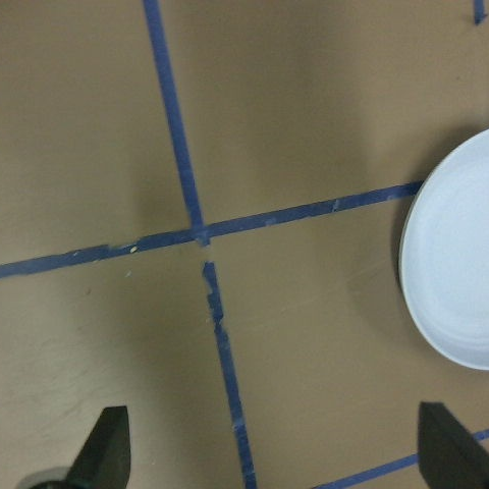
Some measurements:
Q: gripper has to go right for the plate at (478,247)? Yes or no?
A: Yes.
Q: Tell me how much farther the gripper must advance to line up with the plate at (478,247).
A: 9 in.
